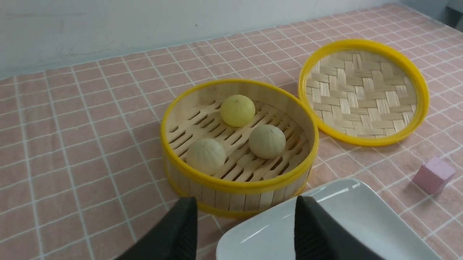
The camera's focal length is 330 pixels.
> Hmm, which would you say is smaller in real life, the shallow woven lid or the pink cube located at (434, 174)?
The pink cube
> Which horizontal direction does the pink cube located at (434, 174) take toward the shallow woven lid in this image, right or left?
Left
> Compared with 32 cm, is the basket located at (254, 182) wider?
No
> Given the shallow woven lid, is the basket located at (254, 182) left or right of it in the image?
Left
> Relative to the basket located at (254, 182), is the shallow woven lid farther from or closer to the camera?
Farther
> Is the shallow woven lid down or up from the basket located at (254, 182) as it appears in the image?
Up
> To land on the pink cube located at (434, 174), should the shallow woven lid move up or down on screen?
Down
